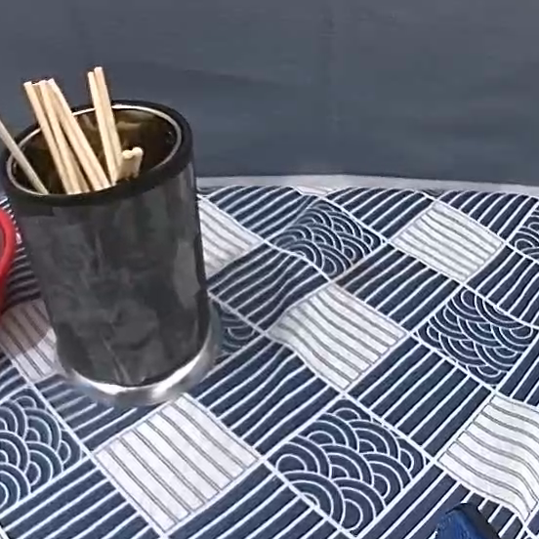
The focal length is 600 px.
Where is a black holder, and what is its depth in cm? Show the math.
Location: (114, 256)
Edges: (38, 284), (199, 233)
Size in the image = sqrt((199 - 38)^2 + (284 - 233)^2) = 169 px
True size ≈ 9.4 cm
Depth = focal length * true size / size in the image = 600 * 9.4 / 169 = 33.4 cm
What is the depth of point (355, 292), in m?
0.438
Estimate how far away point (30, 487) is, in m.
0.357
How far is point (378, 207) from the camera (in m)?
0.498
